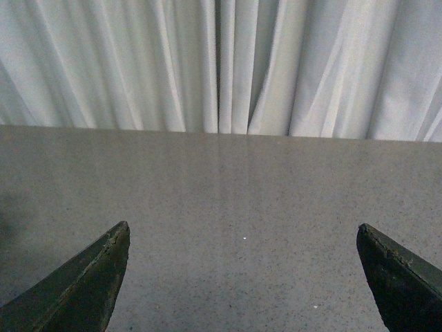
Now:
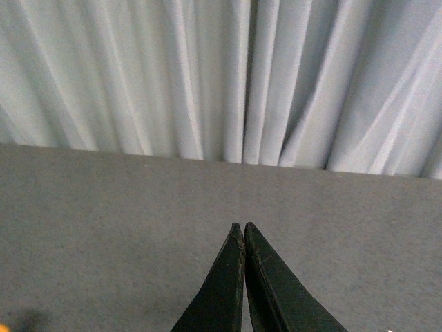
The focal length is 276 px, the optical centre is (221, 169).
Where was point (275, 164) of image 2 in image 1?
[245, 132]
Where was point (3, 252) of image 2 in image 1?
[23, 194]
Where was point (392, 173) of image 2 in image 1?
[341, 136]
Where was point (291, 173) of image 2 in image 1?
[258, 139]
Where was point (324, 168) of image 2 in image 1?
[287, 134]
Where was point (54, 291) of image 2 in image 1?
[64, 215]
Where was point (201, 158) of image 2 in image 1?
[184, 130]
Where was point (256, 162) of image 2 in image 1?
[229, 132]
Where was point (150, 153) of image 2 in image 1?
[141, 128]
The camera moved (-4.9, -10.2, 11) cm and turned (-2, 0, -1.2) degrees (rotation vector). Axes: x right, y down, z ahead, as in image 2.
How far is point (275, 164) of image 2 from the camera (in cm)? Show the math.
Match in image 1: (245, 132)
Lens distortion: small
With the camera's turn undone = (245, 132) rotated by (2, 0, 1.2) degrees = (246, 123)
Disparity in y = 123 - 164 = -41 px
Pixels from centre = 123 - 169 = -46 px
Depth = (focal length · move down - pixels from centre · move ahead) / disparity = (276 · (-10.2) - (-46) · 11) / (-41) = (-2815.2 - (-506)) / (-41) = -2309.2 / (-41) = 56.3 cm
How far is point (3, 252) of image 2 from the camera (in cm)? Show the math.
Match in image 1: (23, 194)
Lens distortion: small
With the camera's turn undone = (23, 194) rotated by (2, 0, 1.2) degrees = (23, 180)
Disparity in y = 180 - 252 = -72 px
Pixels from centre = 180 - 169 = 11 px
Depth = (focal length · move down - pixels from centre · move ahead) / disparity = (276 · (-10.2) - 11 · 11) / (-72) = (-2815.2 - 121) / (-72) = -2936.2 / (-72) = 40.8 cm
